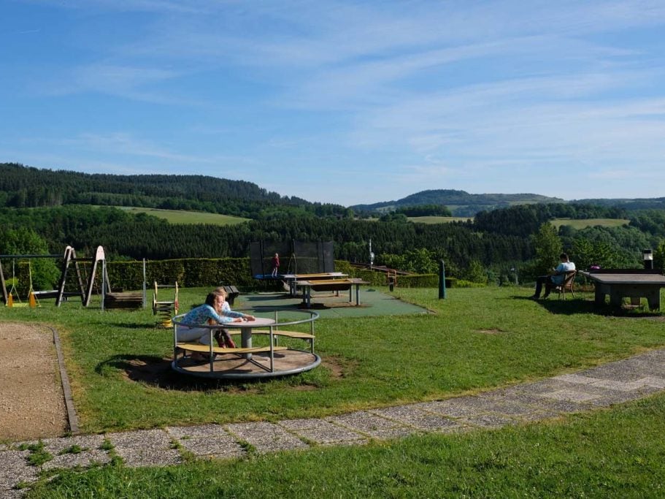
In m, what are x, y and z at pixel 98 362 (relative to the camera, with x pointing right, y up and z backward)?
(-3.22, -1.55, -9.46)

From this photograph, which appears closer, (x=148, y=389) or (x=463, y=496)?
(x=463, y=496)

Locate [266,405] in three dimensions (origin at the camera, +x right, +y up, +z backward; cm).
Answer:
(-72, -168, -745)

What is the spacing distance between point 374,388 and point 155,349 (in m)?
3.96

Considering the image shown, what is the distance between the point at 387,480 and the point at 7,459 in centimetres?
301

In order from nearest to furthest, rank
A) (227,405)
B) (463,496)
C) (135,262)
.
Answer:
(463,496) < (227,405) < (135,262)

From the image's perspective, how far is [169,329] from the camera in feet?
41.8

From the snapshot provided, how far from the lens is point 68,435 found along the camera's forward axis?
6138mm

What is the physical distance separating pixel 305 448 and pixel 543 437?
2.00 meters

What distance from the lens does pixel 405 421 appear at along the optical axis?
22.6 ft

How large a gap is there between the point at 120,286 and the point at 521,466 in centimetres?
2719

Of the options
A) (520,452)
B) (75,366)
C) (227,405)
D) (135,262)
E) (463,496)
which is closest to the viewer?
(463,496)

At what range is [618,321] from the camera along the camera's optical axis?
14309 mm

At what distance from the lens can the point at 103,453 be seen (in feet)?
18.4

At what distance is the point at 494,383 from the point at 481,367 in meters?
1.01

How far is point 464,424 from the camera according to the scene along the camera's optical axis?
22.1 ft

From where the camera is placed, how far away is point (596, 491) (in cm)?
447

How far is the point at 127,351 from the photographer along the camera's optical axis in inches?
409

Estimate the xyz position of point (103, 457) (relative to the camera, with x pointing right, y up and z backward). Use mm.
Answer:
(-1823, -1655, -5475)

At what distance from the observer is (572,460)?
16.7ft

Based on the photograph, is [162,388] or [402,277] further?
[402,277]

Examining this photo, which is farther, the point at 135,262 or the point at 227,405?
the point at 135,262

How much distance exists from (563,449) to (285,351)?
213 inches
